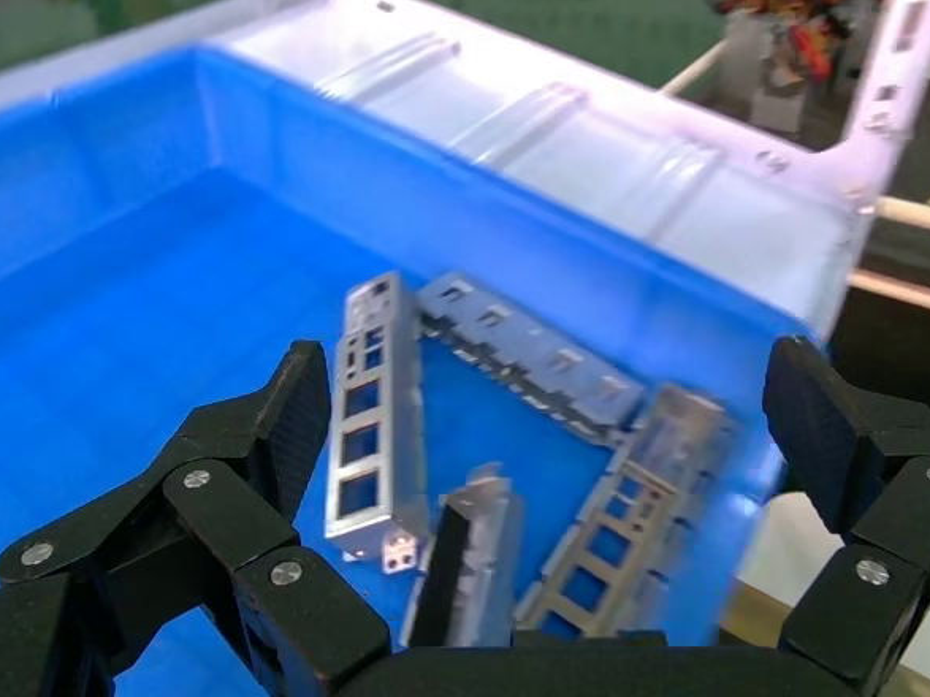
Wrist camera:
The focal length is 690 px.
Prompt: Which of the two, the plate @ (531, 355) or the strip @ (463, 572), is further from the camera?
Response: The plate, it's more distant.

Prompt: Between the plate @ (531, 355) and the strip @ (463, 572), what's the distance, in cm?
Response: Just about 10.9 centimetres.

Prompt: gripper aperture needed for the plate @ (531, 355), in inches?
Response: Around 1.4 inches across.

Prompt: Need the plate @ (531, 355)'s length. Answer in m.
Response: I'd put the plate @ (531, 355) at 0.116 metres.

